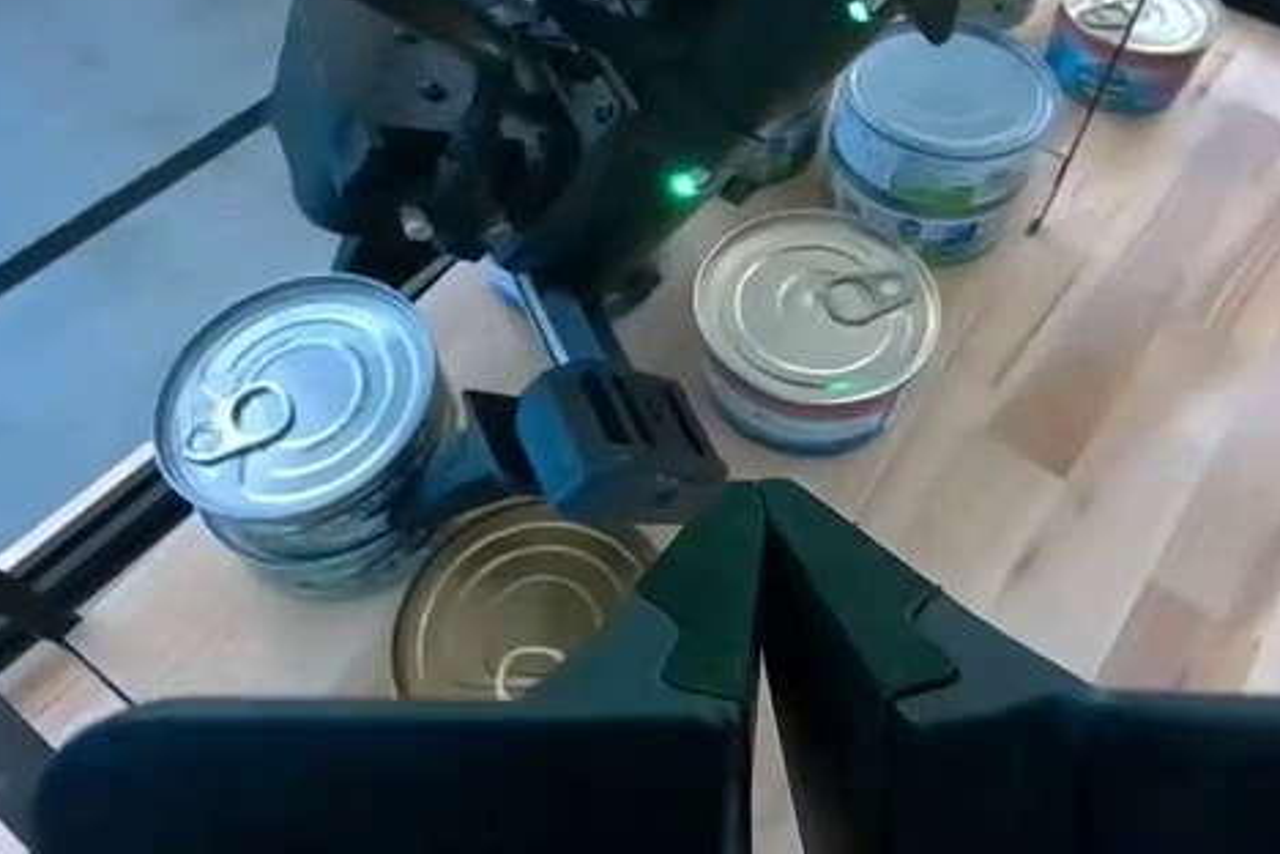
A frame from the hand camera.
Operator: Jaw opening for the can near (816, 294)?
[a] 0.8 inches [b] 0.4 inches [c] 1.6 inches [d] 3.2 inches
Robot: d
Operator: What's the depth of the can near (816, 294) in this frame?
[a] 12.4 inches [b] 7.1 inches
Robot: a
